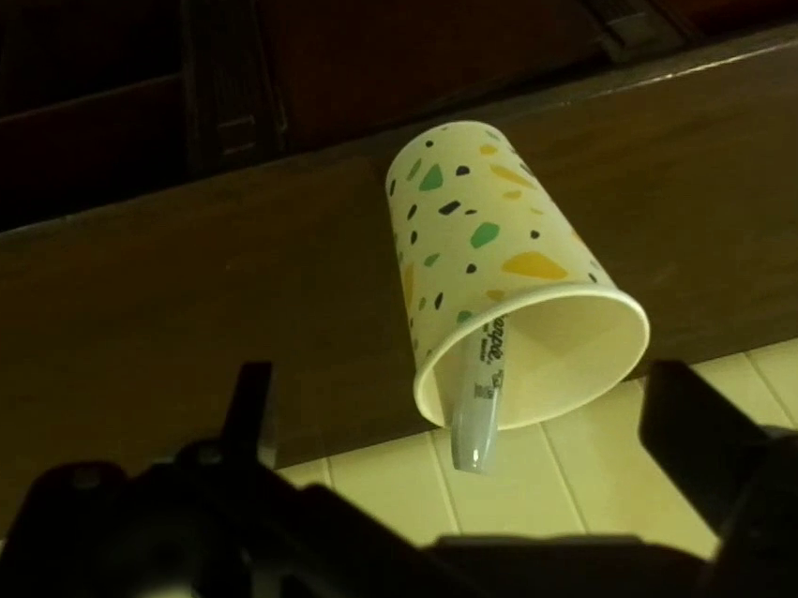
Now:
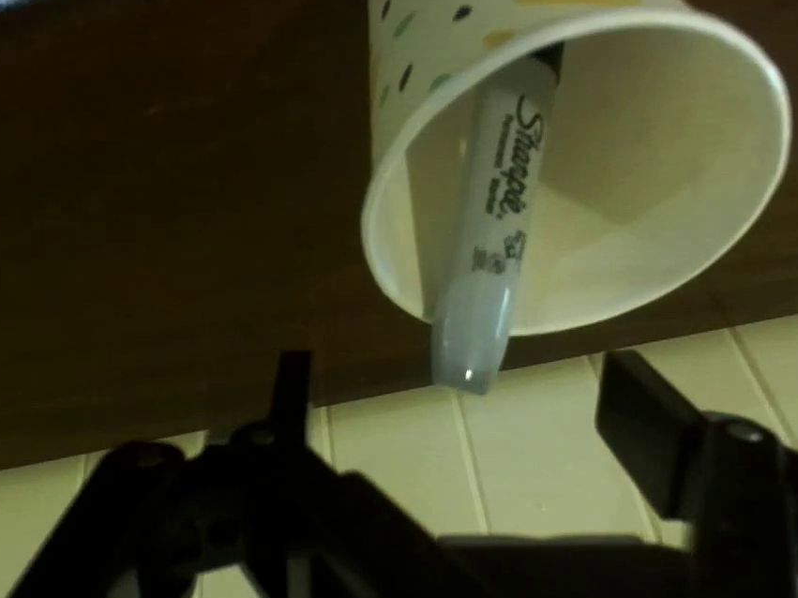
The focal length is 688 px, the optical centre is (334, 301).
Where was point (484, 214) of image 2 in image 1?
[479, 361]
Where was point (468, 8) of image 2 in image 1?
[474, 266]
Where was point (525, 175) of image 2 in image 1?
[501, 334]
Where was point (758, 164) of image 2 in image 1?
[635, 337]
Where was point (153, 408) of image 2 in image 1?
hidden
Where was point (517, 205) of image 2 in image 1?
[498, 354]
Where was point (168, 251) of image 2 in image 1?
[224, 353]
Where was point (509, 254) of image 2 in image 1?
[495, 385]
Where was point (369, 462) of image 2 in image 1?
[367, 499]
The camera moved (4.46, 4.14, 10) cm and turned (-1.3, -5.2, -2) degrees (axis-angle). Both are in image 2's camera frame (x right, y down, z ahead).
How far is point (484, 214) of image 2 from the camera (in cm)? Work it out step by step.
Same point in image 1: (479, 361)
Lens distortion: small
Without the rotation = (479, 361) rotated by (1.3, 5.2, 2) degrees = (543, 353)
Disparity in y = 353 - 214 = 139 px
Pixels from centre = 353 - 301 = 52 px
Depth = (focal length × move down - pixels from centre × move ahead) / disparity = (688 × 4.14 - 52 × 10) / 139 = (2848.32 - 520) / 139 = 2328.32 / 139 = 16.8 cm
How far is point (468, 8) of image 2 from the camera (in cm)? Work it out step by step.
Same point in image 1: (474, 266)
Lens distortion: small
Without the rotation = (474, 266) rotated by (1.3, 5.2, 2) degrees = (542, 255)
Disparity in y = 255 - 8 = 247 px
Pixels from centre = 255 - 301 = -46 px
Depth = (focal length × move down - pixels from centre × move ahead) / disparity = (688 × 4.14 - (-46) × 10) / 247 = (2848.32 - (-460)) / 247 = 3308.32 / 247 = 13.4 cm
